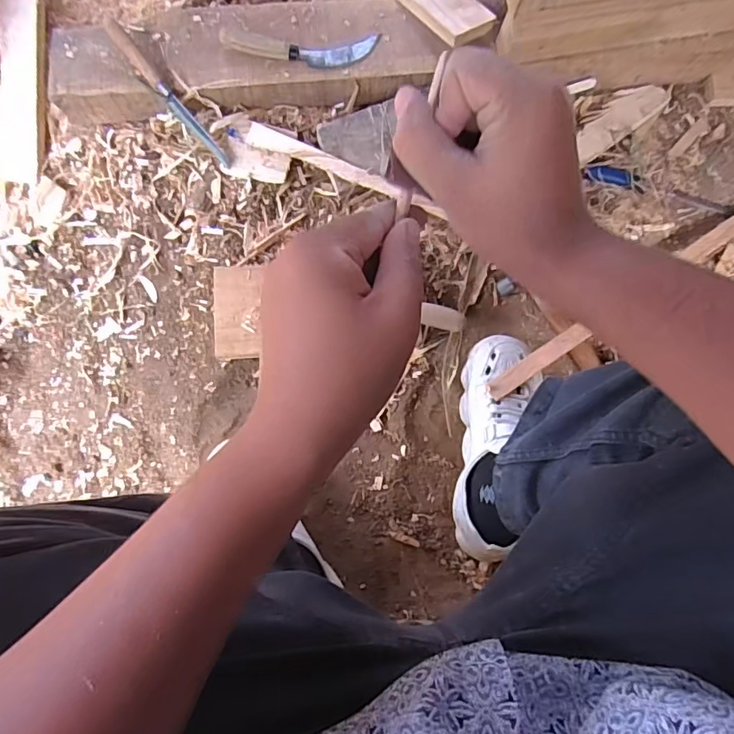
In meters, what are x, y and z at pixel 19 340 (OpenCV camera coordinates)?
(-0.525, -0.040, 0.781)

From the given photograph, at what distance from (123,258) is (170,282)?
0.082 meters

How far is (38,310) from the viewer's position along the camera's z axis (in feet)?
2.531

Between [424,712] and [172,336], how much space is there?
60.2 cm

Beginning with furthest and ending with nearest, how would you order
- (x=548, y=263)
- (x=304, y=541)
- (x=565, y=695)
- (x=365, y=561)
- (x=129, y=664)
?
(x=365, y=561)
(x=304, y=541)
(x=565, y=695)
(x=548, y=263)
(x=129, y=664)

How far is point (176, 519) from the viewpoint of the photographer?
0.214 meters

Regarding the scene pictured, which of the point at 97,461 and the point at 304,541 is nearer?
the point at 304,541

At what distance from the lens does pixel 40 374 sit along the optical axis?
2.544 feet

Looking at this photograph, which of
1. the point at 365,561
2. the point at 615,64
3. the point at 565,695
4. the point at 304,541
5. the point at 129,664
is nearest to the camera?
the point at 129,664

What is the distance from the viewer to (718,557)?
306 mm

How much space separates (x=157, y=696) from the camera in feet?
0.697

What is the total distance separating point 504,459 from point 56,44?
0.819m

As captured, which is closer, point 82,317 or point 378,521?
point 378,521

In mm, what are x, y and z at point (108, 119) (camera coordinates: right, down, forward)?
(-383, -366, 764)

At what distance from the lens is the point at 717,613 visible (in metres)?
0.304

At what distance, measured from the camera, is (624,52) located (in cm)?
72.5

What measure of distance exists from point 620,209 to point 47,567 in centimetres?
76.9

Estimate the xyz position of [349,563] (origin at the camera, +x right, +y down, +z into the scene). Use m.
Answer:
(-0.023, 0.254, 0.669)

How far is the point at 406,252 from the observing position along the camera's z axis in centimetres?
25.4

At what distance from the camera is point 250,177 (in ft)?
2.416

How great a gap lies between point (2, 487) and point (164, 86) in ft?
2.052

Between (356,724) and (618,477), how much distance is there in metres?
0.218

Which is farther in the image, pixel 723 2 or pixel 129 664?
pixel 723 2
